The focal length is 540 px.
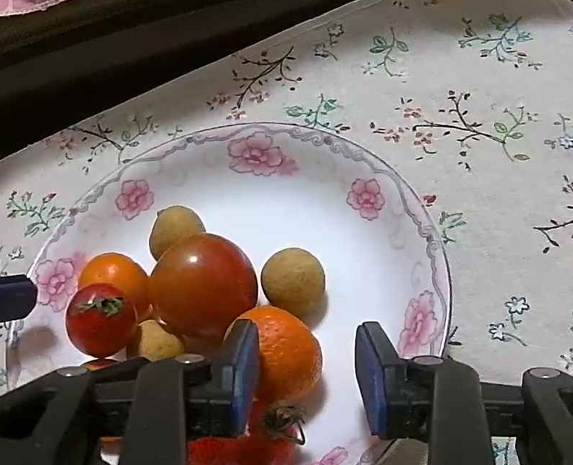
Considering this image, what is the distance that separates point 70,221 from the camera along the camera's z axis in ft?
0.809

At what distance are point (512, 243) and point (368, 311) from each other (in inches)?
2.87

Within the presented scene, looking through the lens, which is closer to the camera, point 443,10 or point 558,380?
point 558,380

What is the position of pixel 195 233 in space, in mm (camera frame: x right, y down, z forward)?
(-39, 1, 230)

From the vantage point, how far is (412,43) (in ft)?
1.017

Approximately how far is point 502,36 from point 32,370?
316mm

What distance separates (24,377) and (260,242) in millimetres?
120

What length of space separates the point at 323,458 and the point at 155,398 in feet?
0.351

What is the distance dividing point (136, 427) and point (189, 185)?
0.645ft

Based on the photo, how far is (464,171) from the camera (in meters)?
0.253

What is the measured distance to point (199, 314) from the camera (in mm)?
198

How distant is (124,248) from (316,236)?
0.307 ft

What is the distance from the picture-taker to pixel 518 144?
25.3cm

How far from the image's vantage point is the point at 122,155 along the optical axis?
1.041 feet

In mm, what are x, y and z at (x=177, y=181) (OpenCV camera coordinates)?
(-54, -25, 262)

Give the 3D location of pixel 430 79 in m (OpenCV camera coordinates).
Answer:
(0.083, -0.088, 0.295)

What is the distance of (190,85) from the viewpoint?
0.325m

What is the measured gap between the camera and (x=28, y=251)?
28.7 cm

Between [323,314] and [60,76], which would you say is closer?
[323,314]

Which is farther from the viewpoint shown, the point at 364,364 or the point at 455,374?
the point at 364,364

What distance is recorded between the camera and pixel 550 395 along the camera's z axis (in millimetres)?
80

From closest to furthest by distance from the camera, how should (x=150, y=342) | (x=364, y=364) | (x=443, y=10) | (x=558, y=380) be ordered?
(x=558, y=380) < (x=364, y=364) < (x=150, y=342) < (x=443, y=10)

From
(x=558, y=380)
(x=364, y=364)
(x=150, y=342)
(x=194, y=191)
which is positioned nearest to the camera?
(x=558, y=380)
